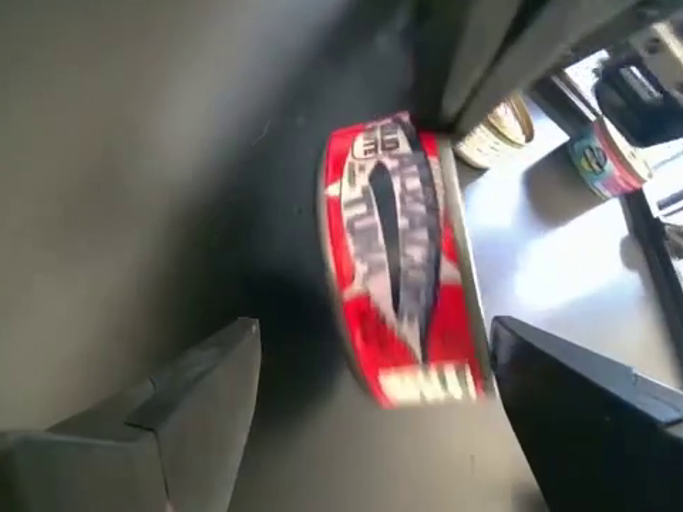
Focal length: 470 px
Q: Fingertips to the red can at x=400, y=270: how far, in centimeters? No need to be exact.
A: 2 cm
